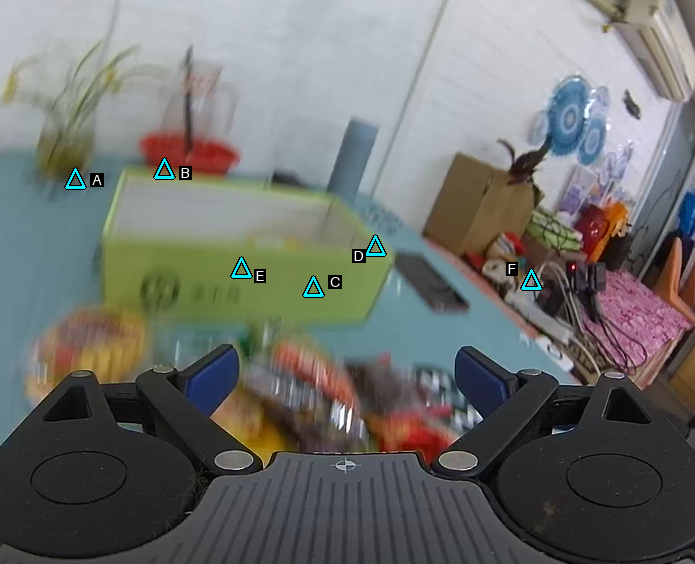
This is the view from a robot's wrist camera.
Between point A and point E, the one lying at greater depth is point A.
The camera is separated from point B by 0.539 m.
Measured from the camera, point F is 0.832 m away.
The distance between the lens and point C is 0.368 m.
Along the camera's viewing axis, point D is 0.414 m out.
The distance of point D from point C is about 0.090 m.
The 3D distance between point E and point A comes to 0.412 m.
